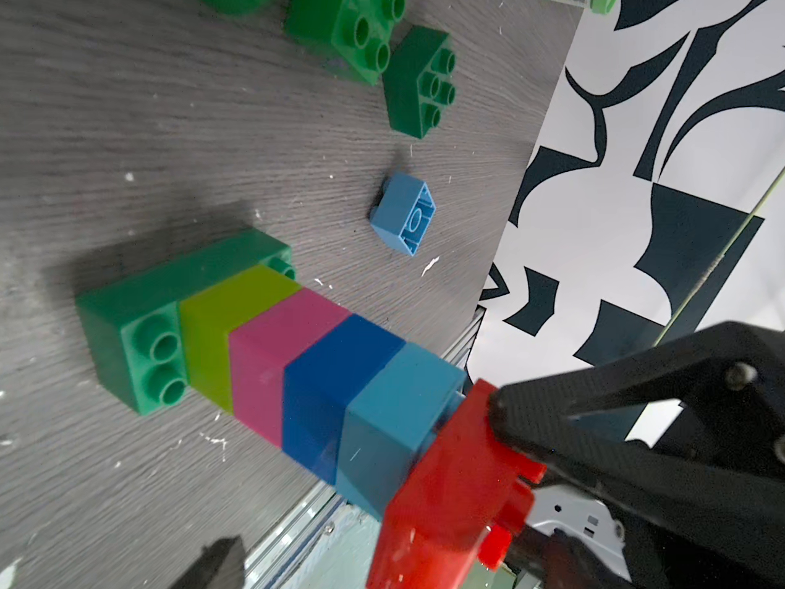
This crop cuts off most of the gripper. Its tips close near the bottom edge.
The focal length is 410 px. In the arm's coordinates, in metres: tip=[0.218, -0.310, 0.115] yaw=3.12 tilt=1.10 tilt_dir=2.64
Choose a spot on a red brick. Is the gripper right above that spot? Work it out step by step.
Red brick: at (447, 504)
Going straight down, the gripper lands at: (390, 562)
Offset right in the picture ≈ 0.013 m
Offset up in the picture ≈ 0.016 m
Picture right, in the arm's axes = (cos(yaw), sin(yaw)) = (cos(3.12), sin(3.12)) = (-1.000, 0.022)
Picture up, in the arm's axes = (-sin(yaw), cos(yaw)) = (-0.022, -1.000)
Move = offset right · picture right + offset up · picture up = 0.013 · (-1.000, 0.022) + 0.016 · (-0.022, -1.000) = (-0.013, -0.016) m
Target = tip + move = (0.218, -0.310) + (-0.013, -0.016) = (0.205, -0.326) m
Distance to move = √((-0.013)² + (-0.016)²) = 0.021 m
Lined up (within 0.02 m)? 0.021 ≥ 0.02, so no
